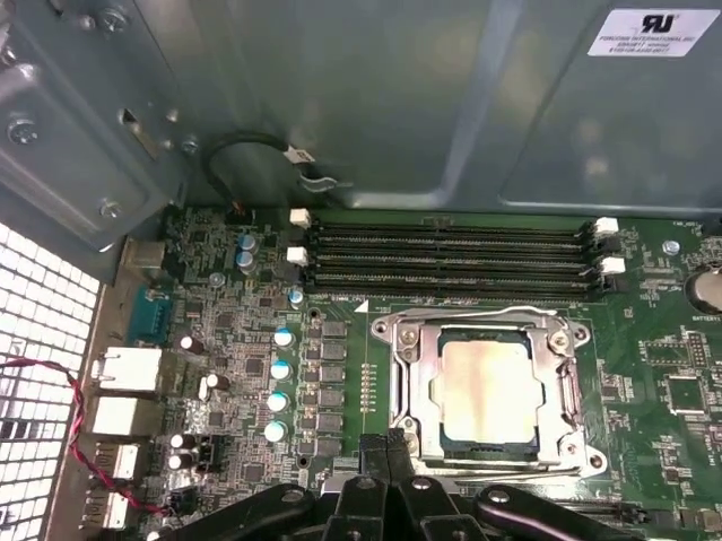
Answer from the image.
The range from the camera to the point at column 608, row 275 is 21 centimeters.
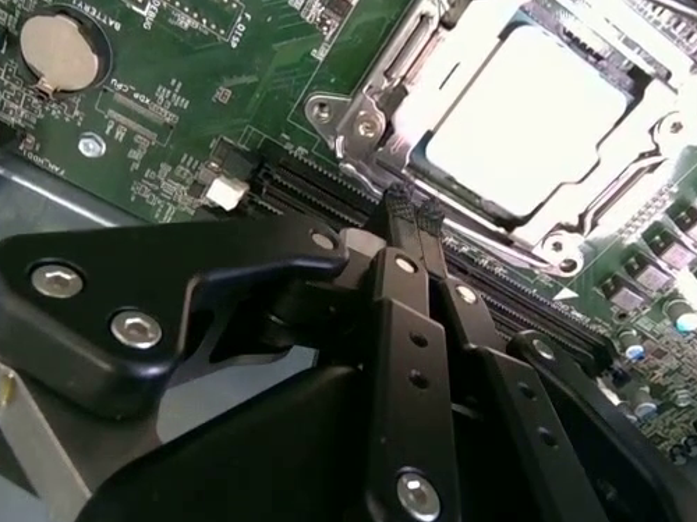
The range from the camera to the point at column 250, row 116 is 16 centimeters.
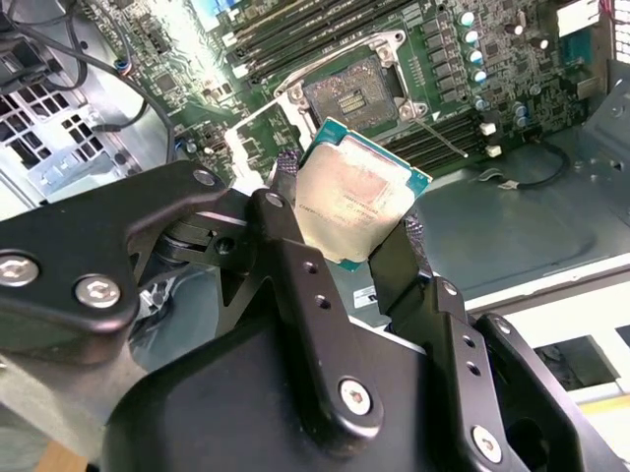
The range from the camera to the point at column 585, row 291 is 20 centimeters.
